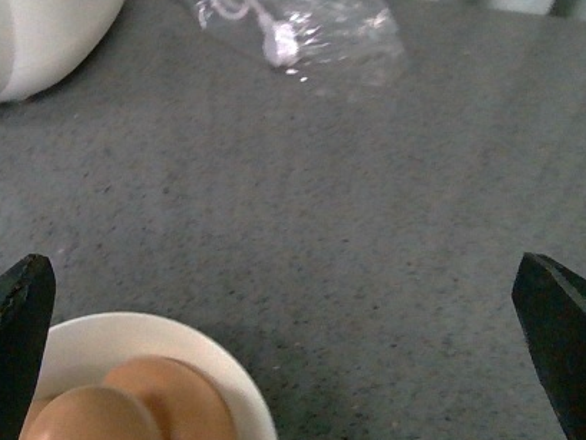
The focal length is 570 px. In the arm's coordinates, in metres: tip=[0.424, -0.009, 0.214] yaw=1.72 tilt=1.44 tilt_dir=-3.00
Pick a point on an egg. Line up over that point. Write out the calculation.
Egg: pixel (185, 402)
Spot straight below the gripper: below the image
Gap right in the image ≈ -0.020 m
Gap up in the image ≈ 0.043 m
Image right, in the arm's axes = (cos(yaw), sin(yaw)) = (cos(1.72), sin(1.72)) = (-0.149, 0.989)
Image up, in the arm's axes = (-sin(yaw), cos(yaw)) = (-0.989, -0.149)
Move = gap right × image right + gap up × image up = -0.020 × (-0.149, 0.989) + 0.043 × (-0.989, -0.149) = (-0.040, -0.026) m
Goal = tip + move = (0.424, -0.009) + (-0.040, -0.026) = (0.384, -0.035) m
Distance to move = √((-0.040)² + (-0.026)²) = 0.048 m
Lined up before moving (within 0.02 m)? 0.048 ≥ 0.02, so no
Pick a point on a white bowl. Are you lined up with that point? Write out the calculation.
White bowl: pixel (89, 344)
Spot straight below the gripper: below the image
Gap right in the image ≈ -0.060 m
Gap up in the image ≈ 0.066 m
Image right, in the arm's axes = (cos(yaw), sin(yaw)) = (cos(1.72), sin(1.72)) = (-0.149, 0.989)
Image up, in the arm's axes = (-sin(yaw), cos(yaw)) = (-0.989, -0.149)
Move = gap right × image right + gap up × image up = -0.060 × (-0.149, 0.989) + 0.066 × (-0.989, -0.149) = (-0.056, -0.069) m
Goal = tip + move = (0.424, -0.009) + (-0.056, -0.069) = (0.368, -0.078) m
Distance to move = √((-0.056)² + (-0.069)²) = 0.089 m
Lined up (within 0.02 m)? 0.089 ≥ 0.02, so no
